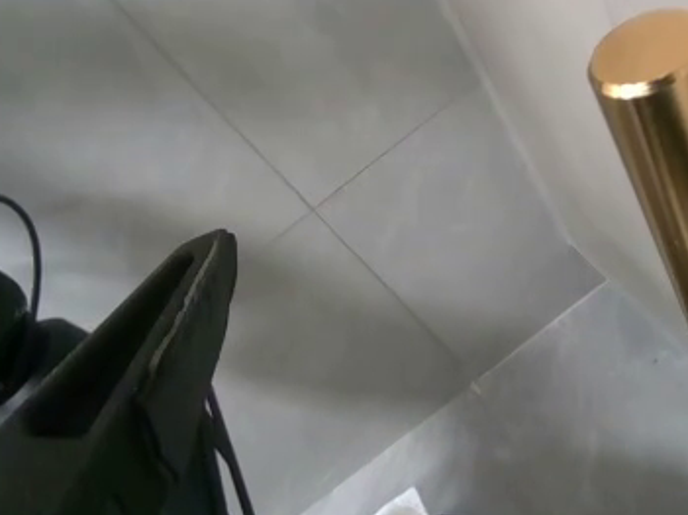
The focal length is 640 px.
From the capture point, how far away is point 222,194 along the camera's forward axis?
0.632 meters

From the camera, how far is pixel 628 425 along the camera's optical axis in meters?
0.730

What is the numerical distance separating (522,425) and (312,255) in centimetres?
38.6

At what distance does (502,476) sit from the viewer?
829mm

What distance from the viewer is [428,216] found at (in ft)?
2.281

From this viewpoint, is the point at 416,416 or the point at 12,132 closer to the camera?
the point at 12,132

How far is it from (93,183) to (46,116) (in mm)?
68

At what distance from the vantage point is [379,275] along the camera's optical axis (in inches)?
28.75

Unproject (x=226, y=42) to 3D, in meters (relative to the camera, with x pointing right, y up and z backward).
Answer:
(-0.094, 0.178, -0.548)

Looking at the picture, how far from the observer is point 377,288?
0.742 meters

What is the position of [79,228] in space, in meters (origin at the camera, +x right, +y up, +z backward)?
(-0.238, 0.027, -0.625)

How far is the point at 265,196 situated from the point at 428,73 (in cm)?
19.7

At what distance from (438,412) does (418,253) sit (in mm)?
312

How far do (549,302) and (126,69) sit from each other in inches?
22.25

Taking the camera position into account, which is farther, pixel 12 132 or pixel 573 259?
pixel 573 259

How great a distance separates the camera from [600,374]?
784 mm

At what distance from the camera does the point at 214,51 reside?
0.552m

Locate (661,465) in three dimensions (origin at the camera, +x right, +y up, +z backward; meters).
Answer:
(0.362, -0.238, -0.682)

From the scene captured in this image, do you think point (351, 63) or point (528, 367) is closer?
point (351, 63)

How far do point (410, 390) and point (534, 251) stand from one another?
10.23 inches

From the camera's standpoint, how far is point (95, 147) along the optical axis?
0.584 meters
